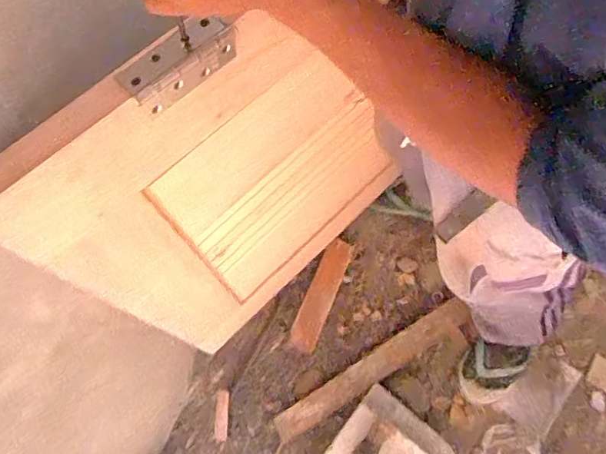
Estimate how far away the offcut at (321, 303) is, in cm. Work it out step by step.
Edge pixels: (343, 240), (298, 350)
Physical span ~ 28.4 cm
Apparent span = sqrt((343 - 298)**2 + (350 - 240)**2) = 119 px
Focal length ~ 480 px
Depth = focal length * physical span / apparent span = 480 * 28.4 / 119 = 114.6 cm
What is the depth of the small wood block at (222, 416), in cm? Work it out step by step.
Edge pixels: (222, 389), (220, 443)
Physical span ~ 12.3 cm
Apparent span = sqrt((222 - 220)**2 + (443 - 389)**2) = 54 px
Depth = focal length * physical span / apparent span = 480 * 12.3 / 54 = 109.3 cm
